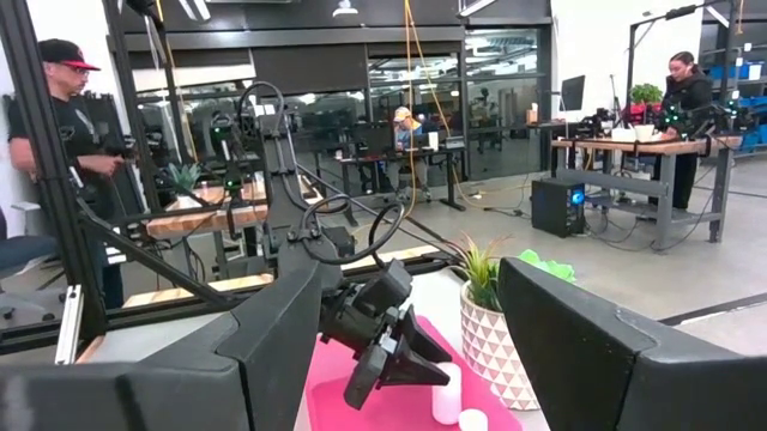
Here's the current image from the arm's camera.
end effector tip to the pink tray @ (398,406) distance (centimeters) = 43.3
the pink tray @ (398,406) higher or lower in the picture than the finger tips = lower
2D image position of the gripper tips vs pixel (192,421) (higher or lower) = higher
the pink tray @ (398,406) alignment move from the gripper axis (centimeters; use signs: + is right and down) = [1.0, 33.9]
